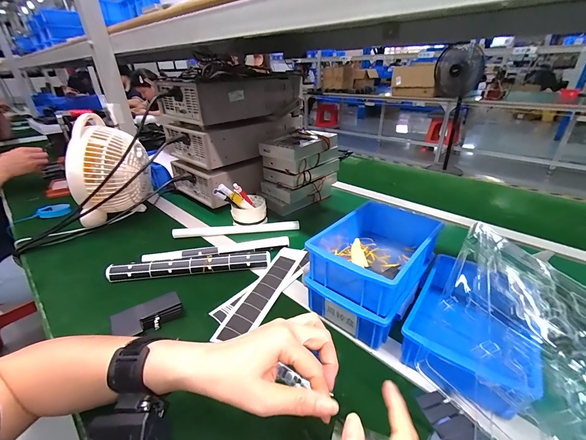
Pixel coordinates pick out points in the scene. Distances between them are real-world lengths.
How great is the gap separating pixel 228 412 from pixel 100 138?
637mm

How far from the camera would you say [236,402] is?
0.719ft

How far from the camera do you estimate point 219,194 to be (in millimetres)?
626

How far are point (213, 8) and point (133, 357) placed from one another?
468 millimetres

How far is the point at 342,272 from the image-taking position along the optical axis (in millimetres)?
364

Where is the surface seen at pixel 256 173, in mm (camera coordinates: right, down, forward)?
(-106, -136, 801)

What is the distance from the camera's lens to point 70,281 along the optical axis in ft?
1.70

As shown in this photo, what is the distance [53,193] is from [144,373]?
0.90m

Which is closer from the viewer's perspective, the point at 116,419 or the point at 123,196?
the point at 116,419

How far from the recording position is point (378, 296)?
1.120 feet

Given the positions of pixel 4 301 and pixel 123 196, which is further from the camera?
pixel 4 301

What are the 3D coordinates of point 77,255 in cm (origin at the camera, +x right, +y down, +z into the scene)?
(-46.5, 7.7, 59.8)

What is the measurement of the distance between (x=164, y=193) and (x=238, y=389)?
2.494 ft

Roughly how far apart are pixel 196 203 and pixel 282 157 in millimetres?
294

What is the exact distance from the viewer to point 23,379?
26.0cm

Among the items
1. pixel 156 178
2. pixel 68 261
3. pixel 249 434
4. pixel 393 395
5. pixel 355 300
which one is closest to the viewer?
pixel 393 395

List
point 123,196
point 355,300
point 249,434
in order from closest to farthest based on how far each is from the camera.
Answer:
point 249,434
point 355,300
point 123,196

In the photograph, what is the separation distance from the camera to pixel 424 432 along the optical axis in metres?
0.30

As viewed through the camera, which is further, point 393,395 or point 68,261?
point 68,261

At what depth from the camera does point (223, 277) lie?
529mm

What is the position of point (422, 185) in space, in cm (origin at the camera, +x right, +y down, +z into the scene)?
(41.0, -10.9, 87.6)

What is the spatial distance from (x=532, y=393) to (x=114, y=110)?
0.99 metres

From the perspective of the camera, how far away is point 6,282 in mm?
887
